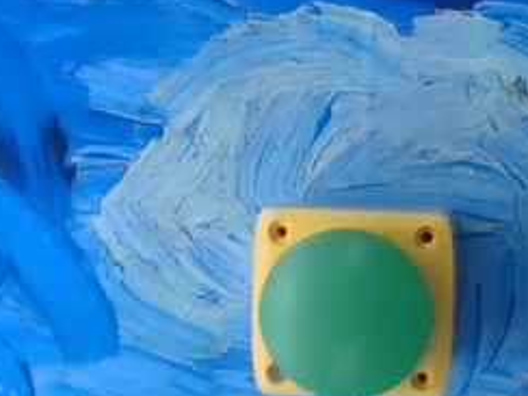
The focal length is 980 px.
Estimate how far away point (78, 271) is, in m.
0.42
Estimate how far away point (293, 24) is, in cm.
40.6
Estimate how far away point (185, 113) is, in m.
0.41
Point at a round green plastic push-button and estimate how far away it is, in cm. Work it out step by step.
Pixel: (345, 310)
Opposite edges: (258, 314), (431, 314)
Span in the image = 431 - 258 = 173 px
Actual span: about 5.9 cm
Distance = focal length * actual span / span in the image = 980 * 5.9 / 173 = 33.4 cm
